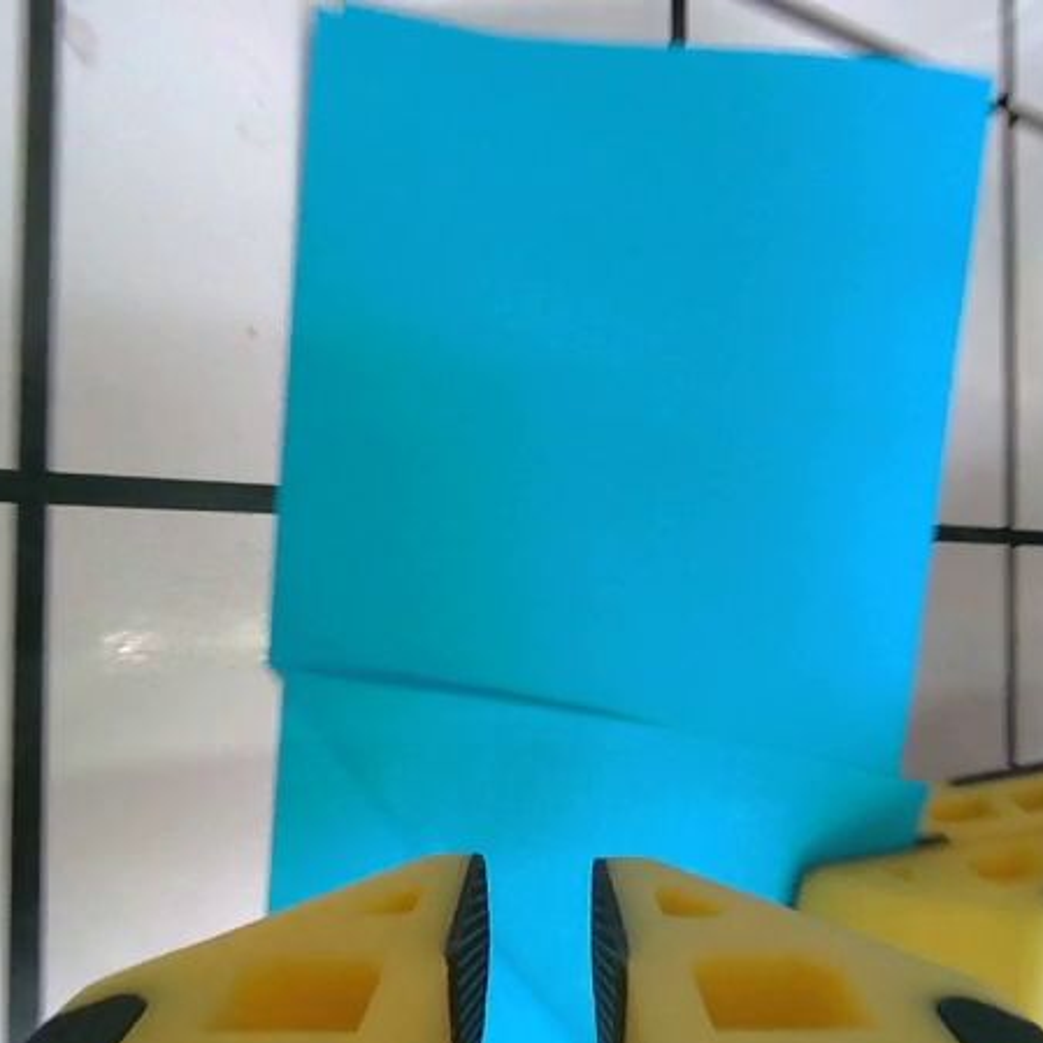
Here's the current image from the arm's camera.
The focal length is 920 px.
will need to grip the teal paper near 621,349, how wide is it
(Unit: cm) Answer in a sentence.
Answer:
To grasp the teal paper near 621,349, the gripper must open about 9.7 cm.
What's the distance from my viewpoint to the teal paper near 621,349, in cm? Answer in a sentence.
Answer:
Seen from the camera, the teal paper near 621,349 lies at a depth of 14.0 cm.
